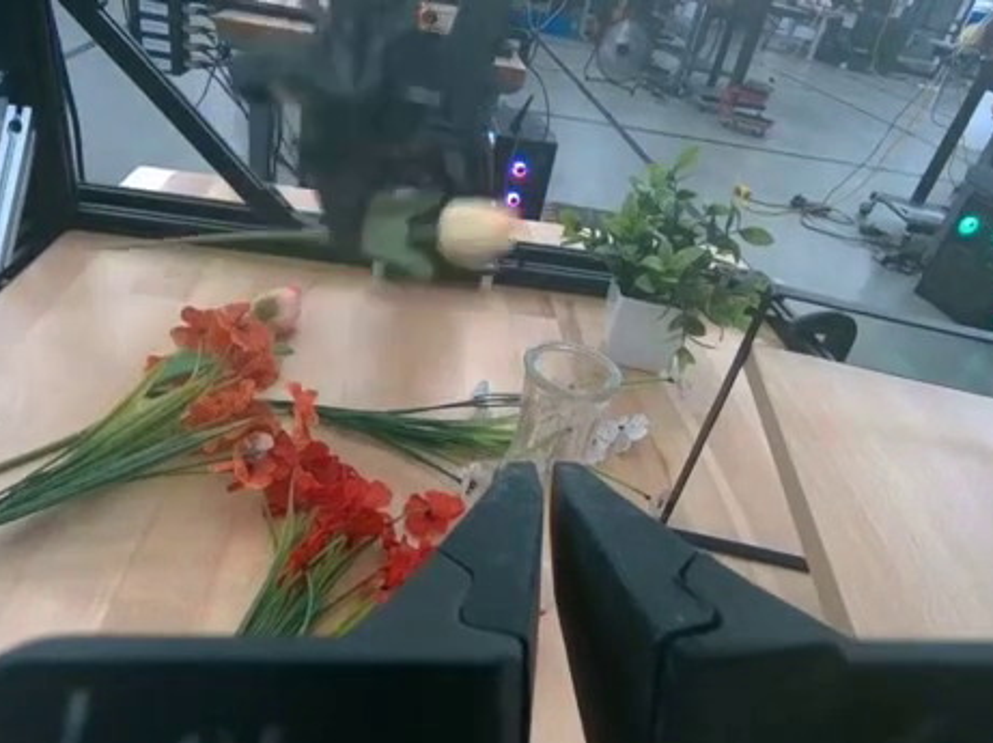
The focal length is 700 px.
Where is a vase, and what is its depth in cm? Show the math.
Pixel: (638, 337)
Edge pixels: (608, 320), (675, 349)
Size in pixels = sqrt((675 - 608)**2 + (349 - 320)**2) = 73 px
True size ~ 6.1 cm
Depth = focal length * true size / size in pixels = 700 * 6.1 / 73 = 58.5 cm
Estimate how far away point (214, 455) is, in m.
0.40
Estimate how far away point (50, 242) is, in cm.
61.9
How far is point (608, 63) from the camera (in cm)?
440.4
